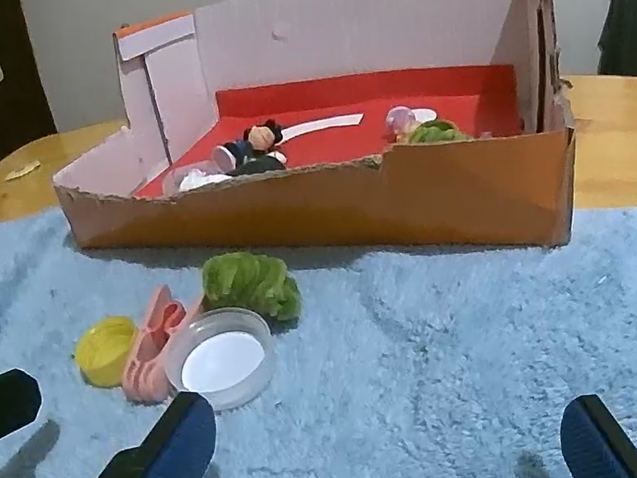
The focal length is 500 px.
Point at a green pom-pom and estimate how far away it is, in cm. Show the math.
Position in the image: (234, 280)
Endpoints: (247, 308), (258, 254)
Size in the image = sqrt((258 - 247)^2 + (308 - 254)^2) = 55 px
True size: about 2.1 cm
Depth = focal length * true size / size in the image = 500 * 2.1 / 55 = 19.1 cm
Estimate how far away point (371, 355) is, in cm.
16.9
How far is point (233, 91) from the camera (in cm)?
38.5
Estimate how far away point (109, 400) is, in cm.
17.0
